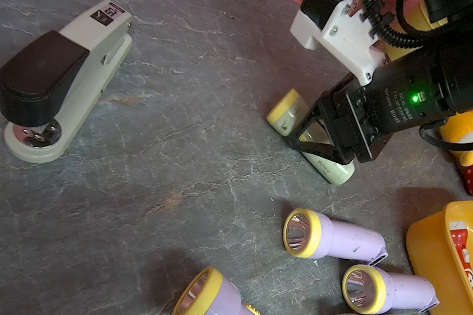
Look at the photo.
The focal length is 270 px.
The stapler has a width of 2.6 in.
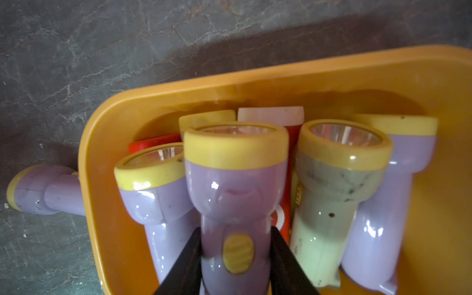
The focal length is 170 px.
The yellow button at (238, 246) has a width of 0.5 in.
